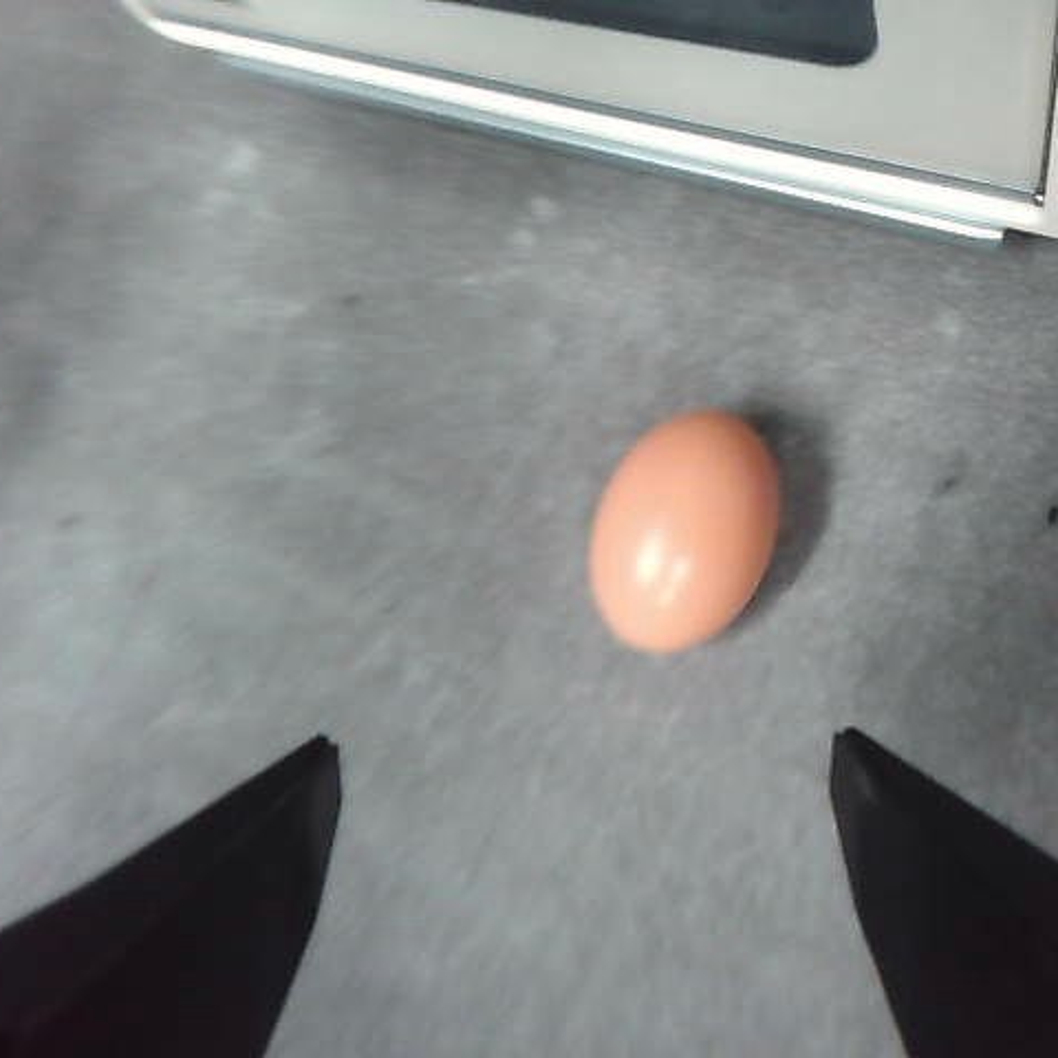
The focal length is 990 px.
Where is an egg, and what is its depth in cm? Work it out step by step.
Position in the image: (691, 501)
Edges: (628, 644), (740, 419)
Size in pixels = √((740 - 628)² + (644 - 419)²) = 251 px
Physical size ≈ 6.0 cm
Distance from the camera = focal length × physical size / size in pixels = 990 × 6.0 / 251 = 23.7 cm
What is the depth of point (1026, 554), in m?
0.235
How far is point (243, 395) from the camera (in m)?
0.327
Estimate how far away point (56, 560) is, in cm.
33.6
